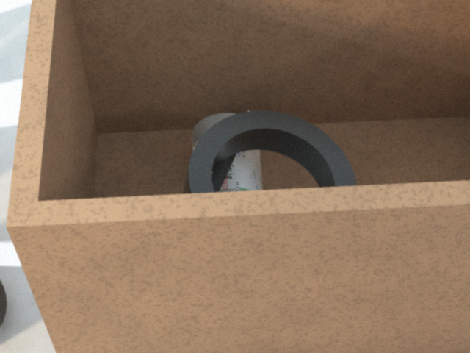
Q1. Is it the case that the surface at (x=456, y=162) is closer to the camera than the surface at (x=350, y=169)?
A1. nope

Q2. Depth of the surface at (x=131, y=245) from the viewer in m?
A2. 0.431 metres

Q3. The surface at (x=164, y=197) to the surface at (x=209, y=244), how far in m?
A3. 0.034 metres

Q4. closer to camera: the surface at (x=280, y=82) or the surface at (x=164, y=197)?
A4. the surface at (x=164, y=197)

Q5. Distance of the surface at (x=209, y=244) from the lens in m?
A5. 0.435 metres

